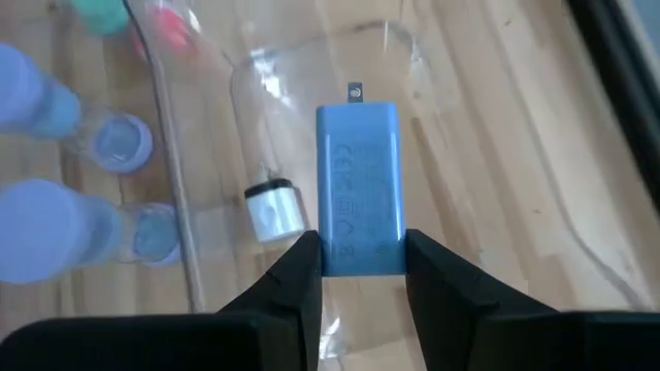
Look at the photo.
Nearer to camera: the point at column 99, row 266, or the blue block near column 357, row 191? The blue block near column 357, row 191.
Between the point at column 126, row 46 and the point at column 367, row 125, which is further from where the shot was taken? The point at column 126, row 46.
Could you estimate how far the point at column 619, row 210 is from the camera? About 22.7 centimeters.
Estimate the camera's range to the point at column 285, row 288. About 6.7 centimeters.
I'd like the distance from the camera to the point at column 101, row 179. About 25.6 centimeters.
please estimate depth for the point at column 428, row 196 About 23.8 centimeters.
